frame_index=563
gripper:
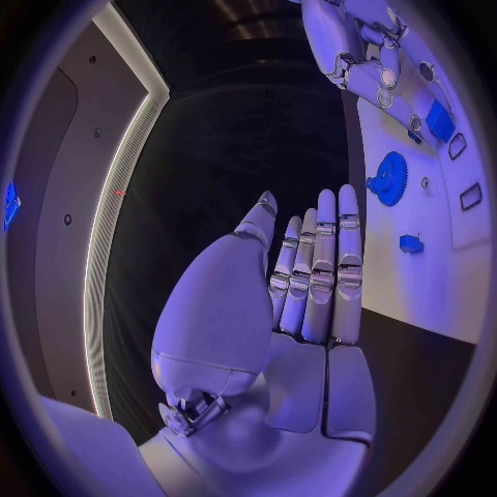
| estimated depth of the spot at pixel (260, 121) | 625 millimetres |
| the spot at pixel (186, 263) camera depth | 635 millimetres |
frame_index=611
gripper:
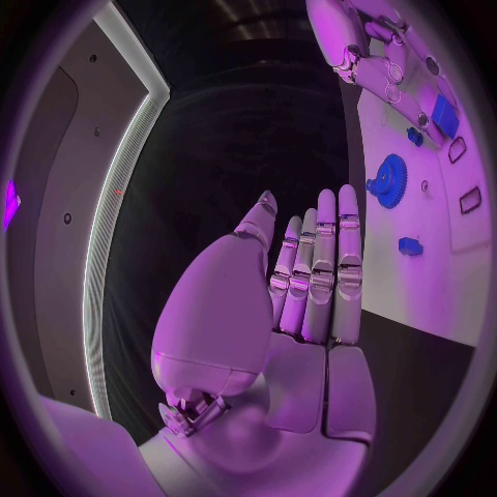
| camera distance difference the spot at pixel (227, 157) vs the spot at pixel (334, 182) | 163 millimetres |
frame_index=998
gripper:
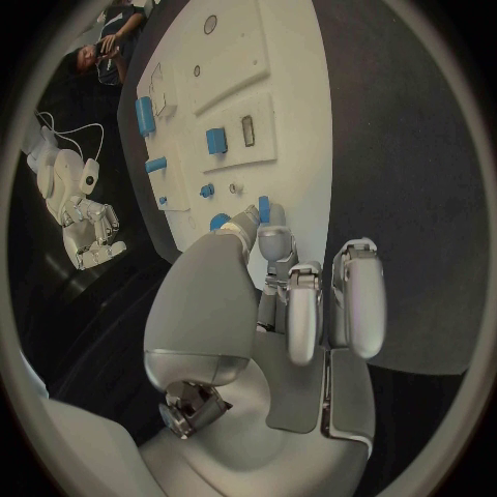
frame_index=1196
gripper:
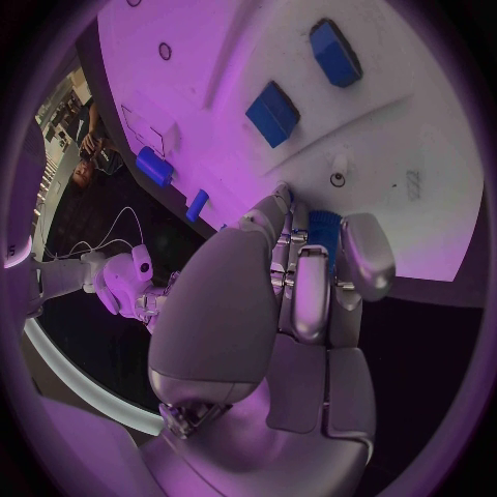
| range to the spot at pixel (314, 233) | 126 millimetres |
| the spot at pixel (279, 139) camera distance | 62 millimetres |
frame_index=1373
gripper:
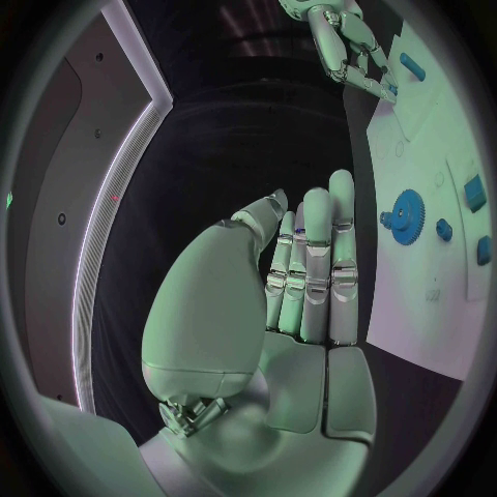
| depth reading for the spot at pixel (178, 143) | 876 millimetres |
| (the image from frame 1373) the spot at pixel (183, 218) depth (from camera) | 684 millimetres |
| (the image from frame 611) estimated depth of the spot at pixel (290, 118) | 580 millimetres |
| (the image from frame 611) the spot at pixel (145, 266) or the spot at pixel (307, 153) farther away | the spot at pixel (145, 266) |
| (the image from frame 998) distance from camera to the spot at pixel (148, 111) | 169 millimetres |
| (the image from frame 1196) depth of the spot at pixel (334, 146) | 69 millimetres |
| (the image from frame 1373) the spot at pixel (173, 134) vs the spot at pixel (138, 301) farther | the spot at pixel (173, 134) |
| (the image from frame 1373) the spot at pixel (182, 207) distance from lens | 706 millimetres |
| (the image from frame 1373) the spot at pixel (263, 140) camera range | 657 millimetres |
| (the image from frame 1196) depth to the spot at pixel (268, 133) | 62 millimetres |
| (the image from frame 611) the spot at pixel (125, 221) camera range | 872 millimetres |
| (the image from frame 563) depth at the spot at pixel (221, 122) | 707 millimetres |
